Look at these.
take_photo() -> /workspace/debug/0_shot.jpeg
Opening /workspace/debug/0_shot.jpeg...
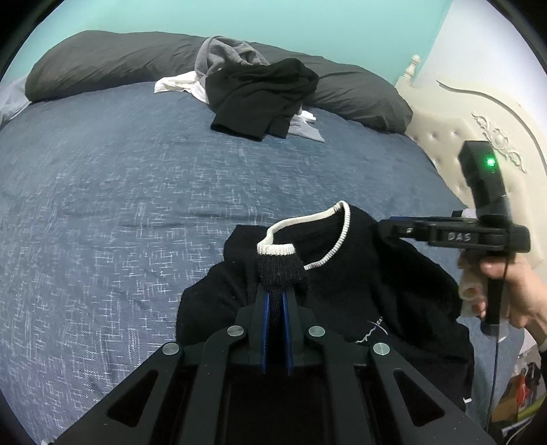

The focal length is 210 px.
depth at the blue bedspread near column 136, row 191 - 23.3 centimeters.
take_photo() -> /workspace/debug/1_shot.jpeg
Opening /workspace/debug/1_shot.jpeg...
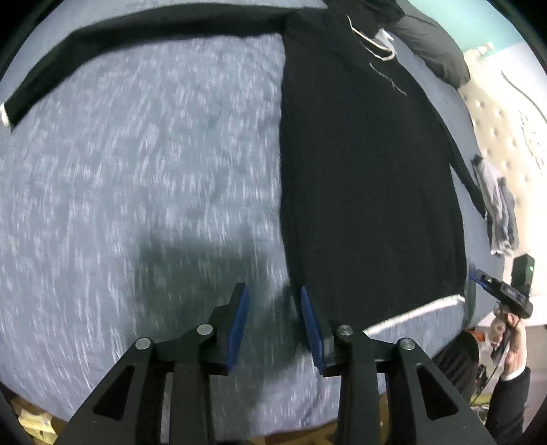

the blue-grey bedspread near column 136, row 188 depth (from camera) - 11.6 centimeters.
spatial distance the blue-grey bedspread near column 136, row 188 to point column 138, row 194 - 0.4 centimeters.
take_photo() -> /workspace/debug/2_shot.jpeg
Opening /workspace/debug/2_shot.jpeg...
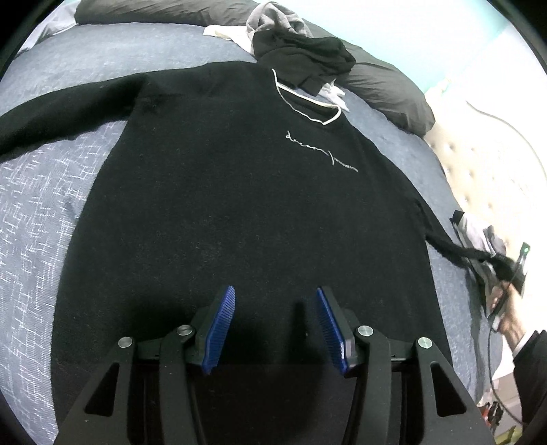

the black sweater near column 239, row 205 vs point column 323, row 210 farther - Point column 323, row 210.
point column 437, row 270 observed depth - 35.0 centimeters.
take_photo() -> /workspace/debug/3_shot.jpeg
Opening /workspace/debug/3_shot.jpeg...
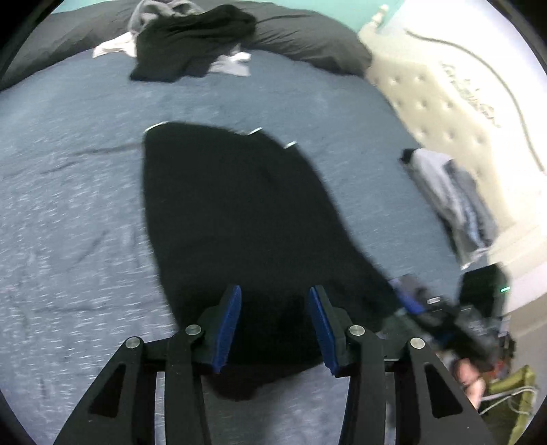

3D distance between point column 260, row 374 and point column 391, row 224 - 33.9 centimeters.
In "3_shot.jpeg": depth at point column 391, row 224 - 36.0 centimeters.
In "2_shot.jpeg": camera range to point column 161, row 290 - 11.7 centimeters.
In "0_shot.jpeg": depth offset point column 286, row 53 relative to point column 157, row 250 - 44.4 centimeters.
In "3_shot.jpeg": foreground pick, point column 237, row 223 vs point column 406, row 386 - Point column 406, row 386.
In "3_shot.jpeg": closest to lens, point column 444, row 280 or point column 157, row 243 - Point column 157, row 243.
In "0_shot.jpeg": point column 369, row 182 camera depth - 47.8 centimeters.
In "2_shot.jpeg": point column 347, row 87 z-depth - 77.2 centimeters.
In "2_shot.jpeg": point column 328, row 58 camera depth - 52.0 centimeters.
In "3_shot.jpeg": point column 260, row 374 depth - 17.5 centimeters.
